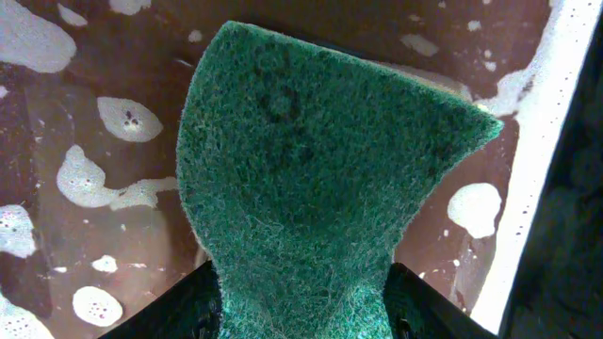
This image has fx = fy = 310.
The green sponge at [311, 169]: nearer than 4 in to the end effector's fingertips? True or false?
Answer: true
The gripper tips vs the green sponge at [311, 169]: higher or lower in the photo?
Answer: lower
